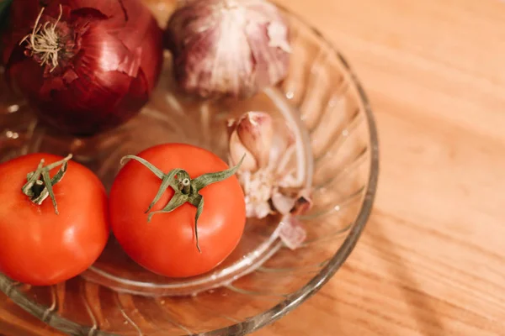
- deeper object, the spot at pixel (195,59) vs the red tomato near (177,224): spot at pixel (195,59)
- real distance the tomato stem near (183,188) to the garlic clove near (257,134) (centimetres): 6.6
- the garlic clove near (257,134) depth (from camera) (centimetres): 36.7
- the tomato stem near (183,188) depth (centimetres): 31.7
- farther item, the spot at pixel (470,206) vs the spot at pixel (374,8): spot at pixel (374,8)
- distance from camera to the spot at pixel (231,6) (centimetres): 37.8
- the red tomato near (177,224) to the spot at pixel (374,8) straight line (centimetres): 23.9
